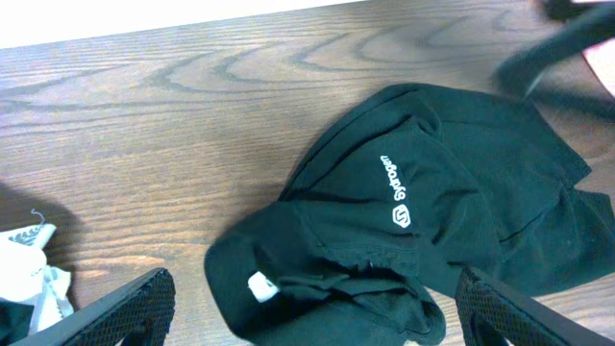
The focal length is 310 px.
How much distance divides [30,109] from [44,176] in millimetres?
106

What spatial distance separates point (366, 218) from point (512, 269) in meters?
0.189

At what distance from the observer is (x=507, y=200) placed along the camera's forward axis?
35.6 cm

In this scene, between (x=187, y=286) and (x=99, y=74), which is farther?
(x=99, y=74)

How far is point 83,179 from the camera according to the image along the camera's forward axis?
0.380 m

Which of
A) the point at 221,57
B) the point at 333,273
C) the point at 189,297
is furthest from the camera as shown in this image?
the point at 221,57

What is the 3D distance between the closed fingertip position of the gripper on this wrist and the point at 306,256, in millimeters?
235

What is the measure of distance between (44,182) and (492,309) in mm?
476

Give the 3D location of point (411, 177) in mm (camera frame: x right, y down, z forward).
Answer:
(118, 4, 362)

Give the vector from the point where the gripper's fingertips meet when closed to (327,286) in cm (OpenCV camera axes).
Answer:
(1.7, 7.4, 20.0)

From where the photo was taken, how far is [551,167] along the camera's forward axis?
38.8 cm

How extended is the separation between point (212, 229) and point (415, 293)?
23.1 cm

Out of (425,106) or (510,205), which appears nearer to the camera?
(510,205)

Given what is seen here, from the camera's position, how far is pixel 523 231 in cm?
36.4

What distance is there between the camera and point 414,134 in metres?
0.367

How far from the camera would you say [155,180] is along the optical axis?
384mm

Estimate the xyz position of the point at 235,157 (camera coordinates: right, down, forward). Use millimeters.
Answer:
(-94, -21, 399)

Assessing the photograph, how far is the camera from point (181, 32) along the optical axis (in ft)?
1.542

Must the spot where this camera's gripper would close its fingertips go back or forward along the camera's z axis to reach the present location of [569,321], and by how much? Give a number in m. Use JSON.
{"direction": "back", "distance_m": 0.034}

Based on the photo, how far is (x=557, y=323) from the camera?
61mm

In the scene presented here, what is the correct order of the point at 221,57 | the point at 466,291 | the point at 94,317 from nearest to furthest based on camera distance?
the point at 94,317, the point at 466,291, the point at 221,57

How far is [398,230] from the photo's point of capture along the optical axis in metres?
0.321

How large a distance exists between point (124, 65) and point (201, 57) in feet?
0.357

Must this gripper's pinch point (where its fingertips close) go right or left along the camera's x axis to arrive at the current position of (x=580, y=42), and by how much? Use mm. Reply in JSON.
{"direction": "right", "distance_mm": 106}

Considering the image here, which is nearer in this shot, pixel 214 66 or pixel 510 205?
pixel 510 205

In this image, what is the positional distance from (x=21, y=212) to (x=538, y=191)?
2.013 ft

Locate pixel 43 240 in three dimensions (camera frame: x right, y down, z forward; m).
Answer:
(-0.290, 0.073, 0.336)
